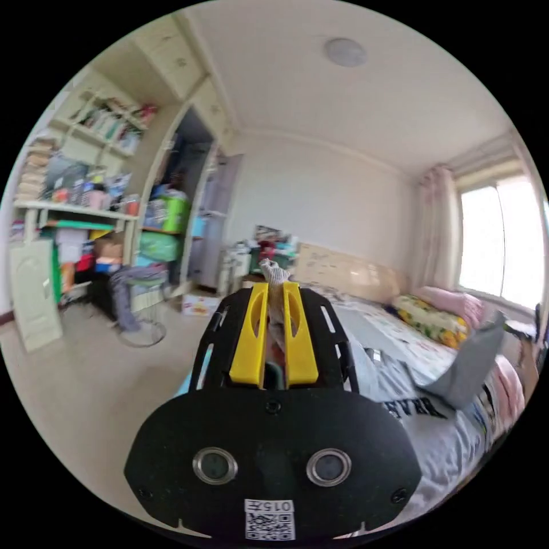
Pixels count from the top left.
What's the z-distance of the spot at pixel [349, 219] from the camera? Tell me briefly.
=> Roughly 11.8 ft from the viewpoint.
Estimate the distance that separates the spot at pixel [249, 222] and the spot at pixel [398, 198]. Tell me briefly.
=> Close to 13.7 ft.
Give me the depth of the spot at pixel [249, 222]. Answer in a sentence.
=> It's roughly 12.3 ft from the lens.
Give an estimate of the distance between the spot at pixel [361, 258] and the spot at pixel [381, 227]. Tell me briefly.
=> About 3.4 ft apart.
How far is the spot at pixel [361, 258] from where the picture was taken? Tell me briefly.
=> Roughly 12.0 ft.
